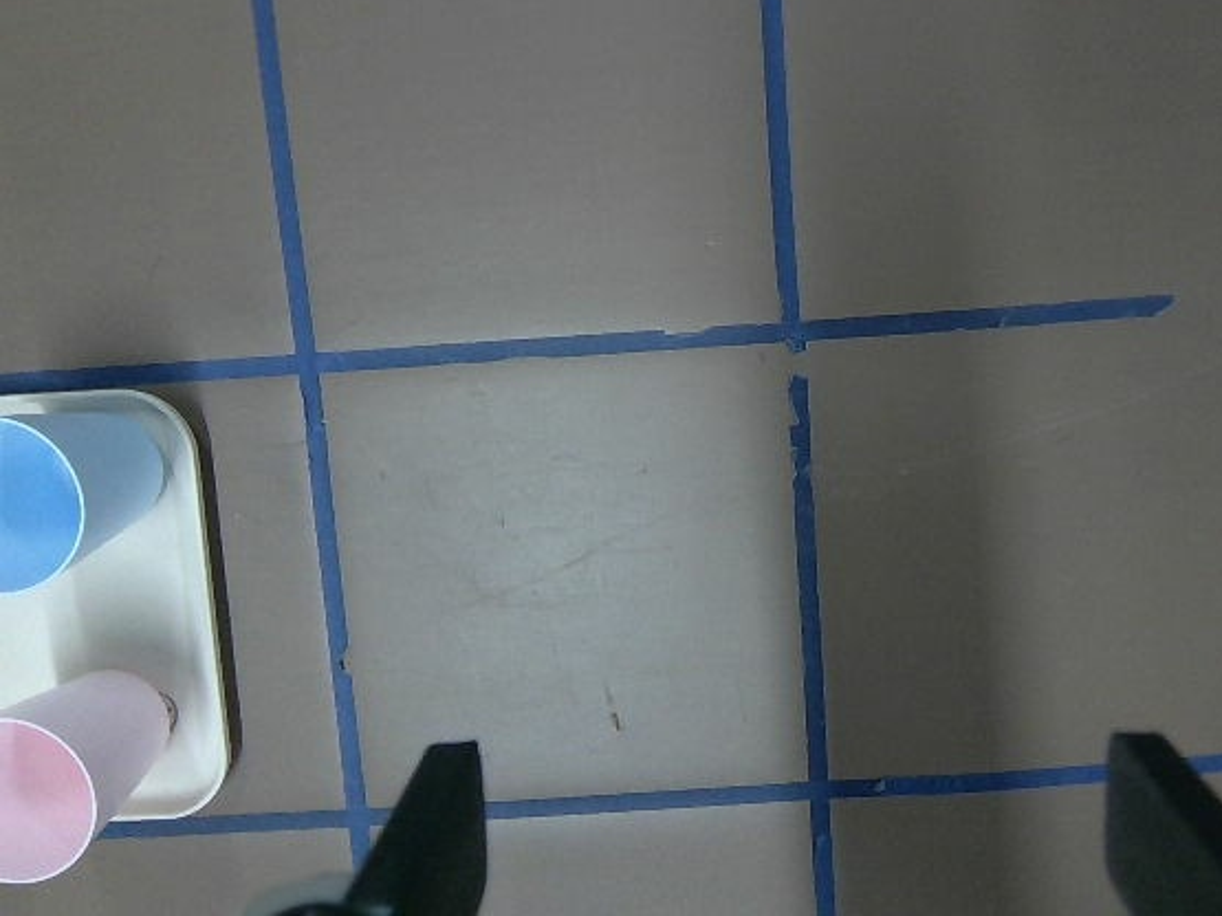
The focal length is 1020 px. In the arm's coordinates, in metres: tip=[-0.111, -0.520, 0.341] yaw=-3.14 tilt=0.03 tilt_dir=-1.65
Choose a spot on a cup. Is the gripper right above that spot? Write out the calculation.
Cup: at (80, 745)
Where the gripper would land: (739, 450)
Gap right in the picture ≈ -0.294 m
Gap up in the picture ≈ -0.115 m
Picture right, in the arm's axes = (cos(yaw), sin(yaw)) = (cos(-3.14), sin(-3.14)) = (-1.000, -0.002)
Picture up, in the arm's axes = (-sin(yaw), cos(yaw)) = (0.002, -1.000)
Move = gap right · picture right + gap up · picture up = -0.294 · (-1.000, -0.002) + (-0.115) · (0.002, -1.000) = (0.294, 0.116) m
New position = tip + move = (-0.111, -0.520) + (0.294, 0.116) = (0.183, -0.404) m
Length of the move = √(0.294² + 0.116²) = 0.316 m
Lined up (within 0.02 m)? 0.316 ≥ 0.02, so no
